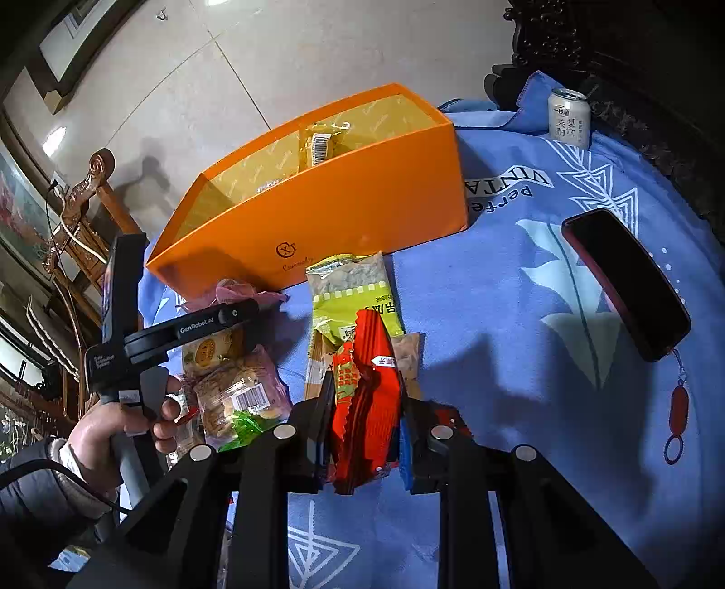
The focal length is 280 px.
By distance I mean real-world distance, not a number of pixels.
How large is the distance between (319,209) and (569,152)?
340mm

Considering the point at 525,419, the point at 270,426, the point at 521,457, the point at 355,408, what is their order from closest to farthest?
the point at 521,457, the point at 355,408, the point at 525,419, the point at 270,426

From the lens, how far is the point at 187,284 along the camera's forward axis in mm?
272

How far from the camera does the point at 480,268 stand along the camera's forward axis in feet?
0.749

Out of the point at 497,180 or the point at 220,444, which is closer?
the point at 220,444

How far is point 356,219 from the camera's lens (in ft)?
0.776

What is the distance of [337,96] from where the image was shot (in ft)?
1.236

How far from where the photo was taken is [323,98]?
37.9cm

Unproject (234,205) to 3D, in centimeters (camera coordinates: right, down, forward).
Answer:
(-22.4, -17.8, 42.0)

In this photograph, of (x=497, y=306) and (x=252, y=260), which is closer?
(x=497, y=306)

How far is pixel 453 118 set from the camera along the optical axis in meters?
0.353

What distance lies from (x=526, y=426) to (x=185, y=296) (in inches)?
14.38

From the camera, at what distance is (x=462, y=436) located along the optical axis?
71 millimetres

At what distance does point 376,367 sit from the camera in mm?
100

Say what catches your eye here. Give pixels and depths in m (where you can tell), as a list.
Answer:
- red snack packet (367, 385): 0.093 m
- orange box (363, 204): 0.223 m
- wooden chair (86, 200)
- blue cloth (521, 317): 0.190 m
- dark phone (630, 281)
- can (569, 118)

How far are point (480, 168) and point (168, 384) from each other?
41.0cm

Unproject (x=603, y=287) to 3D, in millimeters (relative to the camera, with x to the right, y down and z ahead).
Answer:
(205, -18, 173)

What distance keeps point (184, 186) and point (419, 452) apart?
690 millimetres
